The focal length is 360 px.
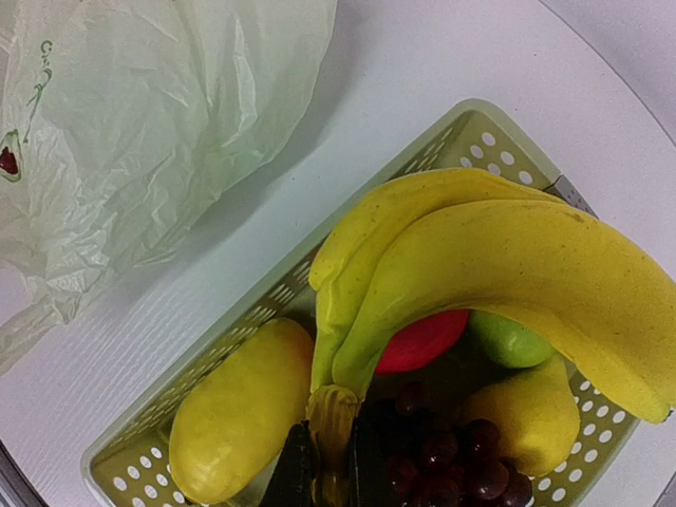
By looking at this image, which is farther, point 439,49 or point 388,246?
point 439,49

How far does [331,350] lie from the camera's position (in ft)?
0.31

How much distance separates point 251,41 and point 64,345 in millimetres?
245

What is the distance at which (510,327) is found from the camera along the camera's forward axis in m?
0.17

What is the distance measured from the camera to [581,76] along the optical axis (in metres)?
0.28

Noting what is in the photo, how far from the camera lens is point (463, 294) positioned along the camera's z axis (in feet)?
0.32

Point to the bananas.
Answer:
[496,265]

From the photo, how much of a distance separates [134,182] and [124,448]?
0.14 metres

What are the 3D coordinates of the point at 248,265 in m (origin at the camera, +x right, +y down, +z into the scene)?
(-0.053, 0.007, 0.233)

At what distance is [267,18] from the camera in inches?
5.99

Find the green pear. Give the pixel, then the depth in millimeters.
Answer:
(509,338), 172 millimeters

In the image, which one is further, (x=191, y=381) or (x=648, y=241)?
(x=648, y=241)

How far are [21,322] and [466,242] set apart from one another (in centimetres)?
32.0

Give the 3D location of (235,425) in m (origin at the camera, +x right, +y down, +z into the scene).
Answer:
(-0.046, 0.081, 0.156)

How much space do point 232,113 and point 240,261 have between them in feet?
0.33

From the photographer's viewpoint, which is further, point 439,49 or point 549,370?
point 439,49

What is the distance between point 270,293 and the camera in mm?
165

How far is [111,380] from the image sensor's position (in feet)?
0.71

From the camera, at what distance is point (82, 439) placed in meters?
0.21
